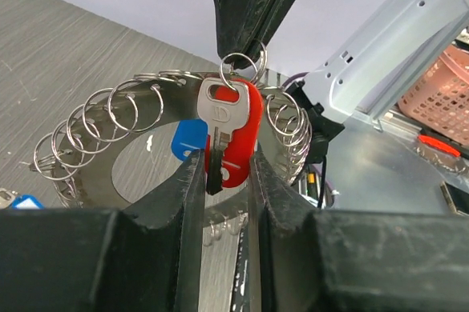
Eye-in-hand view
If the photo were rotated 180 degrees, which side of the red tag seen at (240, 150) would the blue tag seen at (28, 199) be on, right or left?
Right

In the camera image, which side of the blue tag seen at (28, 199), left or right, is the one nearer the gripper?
Right

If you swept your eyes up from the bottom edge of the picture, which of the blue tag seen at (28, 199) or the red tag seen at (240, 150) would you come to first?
The blue tag

